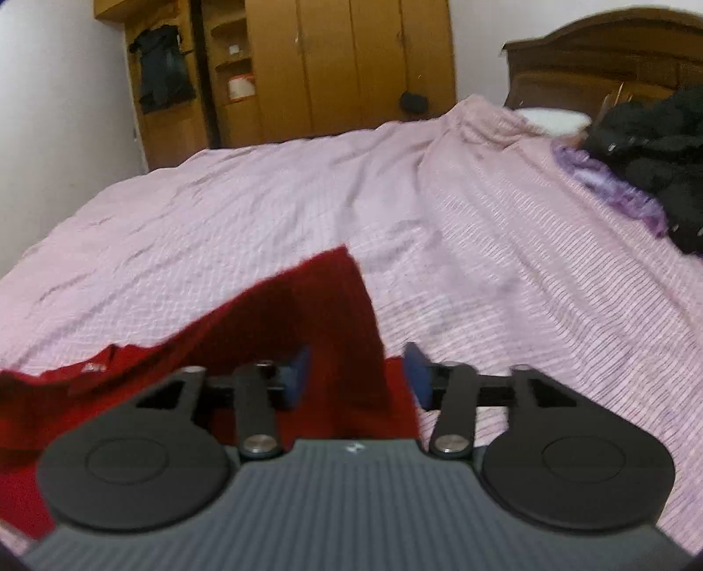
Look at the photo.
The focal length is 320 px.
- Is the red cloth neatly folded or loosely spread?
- Loosely spread
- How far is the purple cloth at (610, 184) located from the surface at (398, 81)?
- about 216.1cm
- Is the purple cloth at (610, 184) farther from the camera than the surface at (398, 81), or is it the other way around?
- the surface at (398, 81)
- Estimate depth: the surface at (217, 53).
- about 231.9cm
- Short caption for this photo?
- Red garment on a bed
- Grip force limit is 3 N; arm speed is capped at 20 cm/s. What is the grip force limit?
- 3 N
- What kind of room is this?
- A bedroom
